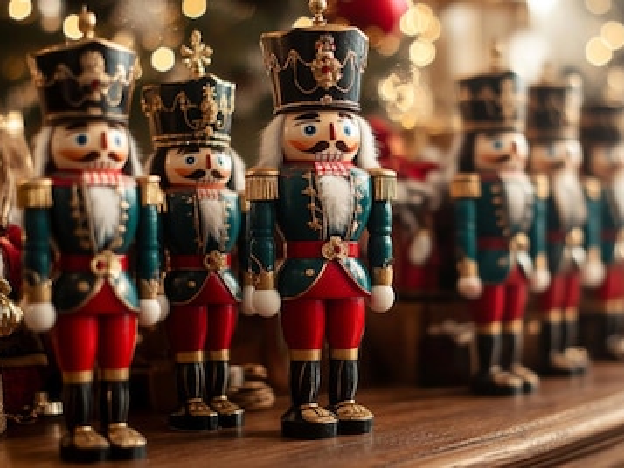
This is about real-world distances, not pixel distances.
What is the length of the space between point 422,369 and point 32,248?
0.61m

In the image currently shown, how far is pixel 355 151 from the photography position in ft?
3.40

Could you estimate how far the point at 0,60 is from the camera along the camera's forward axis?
175cm

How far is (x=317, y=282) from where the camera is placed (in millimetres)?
1017

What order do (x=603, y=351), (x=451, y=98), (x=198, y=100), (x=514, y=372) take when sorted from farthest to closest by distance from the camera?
1. (x=451, y=98)
2. (x=603, y=351)
3. (x=514, y=372)
4. (x=198, y=100)

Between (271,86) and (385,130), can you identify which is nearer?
(271,86)

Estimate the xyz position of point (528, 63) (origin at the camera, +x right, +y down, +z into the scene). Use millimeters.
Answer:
(436, -343, 2240)

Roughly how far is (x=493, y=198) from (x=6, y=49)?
856 millimetres

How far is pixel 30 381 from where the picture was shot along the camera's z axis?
3.69 ft

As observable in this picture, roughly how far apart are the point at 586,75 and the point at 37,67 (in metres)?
1.50

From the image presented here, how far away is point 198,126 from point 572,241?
24.0 inches

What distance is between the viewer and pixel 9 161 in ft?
3.91

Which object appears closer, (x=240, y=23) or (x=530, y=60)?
(x=240, y=23)

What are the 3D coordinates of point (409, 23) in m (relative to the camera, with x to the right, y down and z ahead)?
(0.16, -0.33, 1.77)

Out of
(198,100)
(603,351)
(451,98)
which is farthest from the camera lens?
(451,98)

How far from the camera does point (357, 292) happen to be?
1.03 m

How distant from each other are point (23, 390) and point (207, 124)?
0.33 m

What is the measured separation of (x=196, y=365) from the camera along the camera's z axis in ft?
3.52

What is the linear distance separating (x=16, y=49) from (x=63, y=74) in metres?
0.88

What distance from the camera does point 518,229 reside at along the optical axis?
4.19 feet

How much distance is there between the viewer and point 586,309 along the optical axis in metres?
1.59

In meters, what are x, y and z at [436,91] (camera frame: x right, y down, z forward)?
(0.22, -0.25, 1.94)

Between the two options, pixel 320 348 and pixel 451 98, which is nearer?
pixel 320 348
